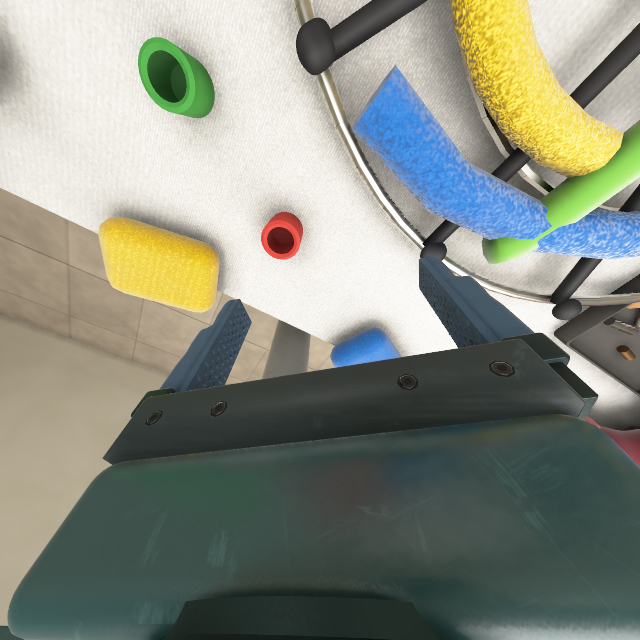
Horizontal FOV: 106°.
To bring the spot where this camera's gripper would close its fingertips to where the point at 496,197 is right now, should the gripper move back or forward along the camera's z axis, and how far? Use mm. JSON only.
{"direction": "forward", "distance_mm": 96}

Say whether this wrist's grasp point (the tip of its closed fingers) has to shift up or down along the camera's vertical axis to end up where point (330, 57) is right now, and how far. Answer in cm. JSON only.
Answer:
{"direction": "up", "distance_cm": 20.6}

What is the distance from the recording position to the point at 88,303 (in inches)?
52.53

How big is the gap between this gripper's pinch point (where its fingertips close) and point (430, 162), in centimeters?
18.4

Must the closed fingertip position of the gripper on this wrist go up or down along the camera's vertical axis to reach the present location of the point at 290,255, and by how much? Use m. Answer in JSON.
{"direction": "up", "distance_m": 0.071}

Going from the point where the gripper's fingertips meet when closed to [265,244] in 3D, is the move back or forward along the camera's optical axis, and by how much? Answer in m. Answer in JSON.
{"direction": "forward", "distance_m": 0.168}

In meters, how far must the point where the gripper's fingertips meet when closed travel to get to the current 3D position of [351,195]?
0.238

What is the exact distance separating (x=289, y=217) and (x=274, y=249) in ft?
0.154

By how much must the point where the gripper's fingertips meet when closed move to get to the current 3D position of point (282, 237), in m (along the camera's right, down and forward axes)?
(-0.060, -0.106, 0.205)

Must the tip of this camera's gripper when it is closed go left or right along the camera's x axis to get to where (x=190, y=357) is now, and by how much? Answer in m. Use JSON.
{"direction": "left", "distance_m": 0.065}

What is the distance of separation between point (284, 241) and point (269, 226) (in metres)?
0.056

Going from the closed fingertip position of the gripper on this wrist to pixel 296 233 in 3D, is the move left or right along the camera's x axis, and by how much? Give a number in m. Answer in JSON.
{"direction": "left", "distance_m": 0.035}

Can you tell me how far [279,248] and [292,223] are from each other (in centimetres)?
4.5

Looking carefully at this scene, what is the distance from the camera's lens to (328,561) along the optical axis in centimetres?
3.6

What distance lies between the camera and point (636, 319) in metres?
0.423

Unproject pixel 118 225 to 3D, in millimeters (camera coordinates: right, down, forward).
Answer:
(-267, -125, 318)

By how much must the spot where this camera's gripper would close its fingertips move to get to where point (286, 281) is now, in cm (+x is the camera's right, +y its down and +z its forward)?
(-6.2, -4.9, 25.6)

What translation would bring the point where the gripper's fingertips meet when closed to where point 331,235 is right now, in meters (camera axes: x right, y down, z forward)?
(0.013, -0.110, 0.210)

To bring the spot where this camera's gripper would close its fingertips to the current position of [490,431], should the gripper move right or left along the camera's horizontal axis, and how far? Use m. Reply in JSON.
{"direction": "right", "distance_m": 0.027}

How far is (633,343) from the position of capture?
46.3 cm
